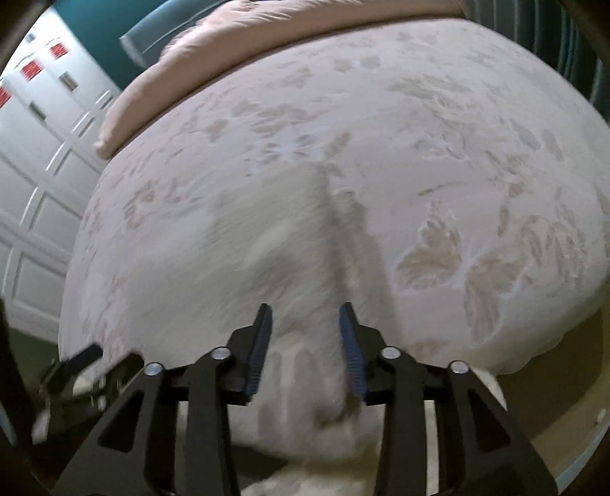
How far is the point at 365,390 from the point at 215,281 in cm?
21.4

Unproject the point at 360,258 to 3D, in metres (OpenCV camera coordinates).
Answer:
(0.047, 0.010, 0.201)

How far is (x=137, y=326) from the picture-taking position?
0.866 feet

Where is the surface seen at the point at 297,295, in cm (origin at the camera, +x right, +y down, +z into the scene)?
(-0.8, 4.3, 20.7)

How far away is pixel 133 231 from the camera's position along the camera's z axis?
1.205ft

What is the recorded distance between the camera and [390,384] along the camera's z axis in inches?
2.60

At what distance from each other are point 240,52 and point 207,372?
86.2 cm

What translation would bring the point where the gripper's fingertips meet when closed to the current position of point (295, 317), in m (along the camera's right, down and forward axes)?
(-0.010, 0.024, 0.070)

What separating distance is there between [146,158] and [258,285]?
566mm

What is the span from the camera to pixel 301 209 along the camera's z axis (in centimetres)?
24.5

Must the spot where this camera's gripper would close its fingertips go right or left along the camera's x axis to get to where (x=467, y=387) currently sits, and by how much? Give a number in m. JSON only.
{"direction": "right", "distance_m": 0.054}

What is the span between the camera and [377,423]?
13.7cm

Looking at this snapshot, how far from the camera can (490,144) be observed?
0.20 meters

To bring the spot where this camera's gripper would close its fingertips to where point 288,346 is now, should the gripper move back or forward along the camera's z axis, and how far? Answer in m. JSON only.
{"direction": "forward", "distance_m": 0.061}

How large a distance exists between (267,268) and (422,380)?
18.5cm

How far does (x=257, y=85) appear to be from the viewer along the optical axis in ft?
1.47

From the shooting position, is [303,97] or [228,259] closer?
[228,259]

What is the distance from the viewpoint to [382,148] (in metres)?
0.25

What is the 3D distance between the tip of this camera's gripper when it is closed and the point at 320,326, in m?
0.07

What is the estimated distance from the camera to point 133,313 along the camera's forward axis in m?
0.28

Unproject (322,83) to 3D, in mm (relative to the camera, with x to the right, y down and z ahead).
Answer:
(31, -304, 358)

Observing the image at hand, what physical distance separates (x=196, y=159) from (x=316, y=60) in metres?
0.37

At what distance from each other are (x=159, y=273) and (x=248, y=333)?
263mm

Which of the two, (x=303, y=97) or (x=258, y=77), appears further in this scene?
(x=258, y=77)

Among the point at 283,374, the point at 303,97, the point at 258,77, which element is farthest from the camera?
the point at 258,77

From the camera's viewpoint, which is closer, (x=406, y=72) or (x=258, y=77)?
(x=406, y=72)

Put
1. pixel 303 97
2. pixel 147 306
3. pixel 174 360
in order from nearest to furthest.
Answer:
pixel 174 360
pixel 147 306
pixel 303 97
